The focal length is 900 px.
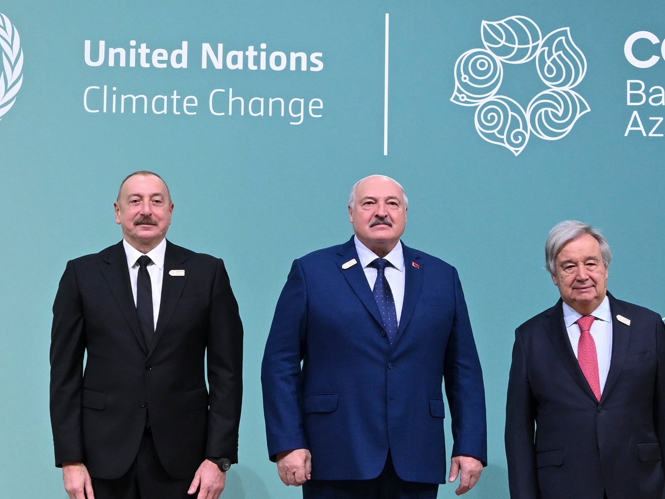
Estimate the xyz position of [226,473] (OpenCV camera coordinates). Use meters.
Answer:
(-0.44, 0.92, 3.66)

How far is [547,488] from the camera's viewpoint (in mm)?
2625

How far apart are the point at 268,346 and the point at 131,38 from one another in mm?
1867

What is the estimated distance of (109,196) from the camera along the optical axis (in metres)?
3.90

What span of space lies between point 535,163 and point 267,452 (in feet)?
5.58

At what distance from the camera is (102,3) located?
157 inches

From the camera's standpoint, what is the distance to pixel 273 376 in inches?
106

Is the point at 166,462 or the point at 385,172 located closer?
the point at 166,462

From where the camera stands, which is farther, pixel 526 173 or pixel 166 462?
pixel 526 173

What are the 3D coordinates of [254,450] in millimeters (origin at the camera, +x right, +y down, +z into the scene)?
(-334, 859, 3807)

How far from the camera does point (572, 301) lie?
2735 millimetres

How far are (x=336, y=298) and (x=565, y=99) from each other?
180 cm

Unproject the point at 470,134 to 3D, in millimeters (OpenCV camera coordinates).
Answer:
(607, -507, 3969)

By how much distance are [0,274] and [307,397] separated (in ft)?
5.90

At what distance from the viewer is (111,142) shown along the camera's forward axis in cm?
392

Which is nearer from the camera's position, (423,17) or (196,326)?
(196,326)

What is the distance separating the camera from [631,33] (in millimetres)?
4026

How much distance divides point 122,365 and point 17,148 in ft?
5.22

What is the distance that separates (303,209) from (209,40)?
863 millimetres

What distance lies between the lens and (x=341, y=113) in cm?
396

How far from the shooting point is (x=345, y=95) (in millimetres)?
3970
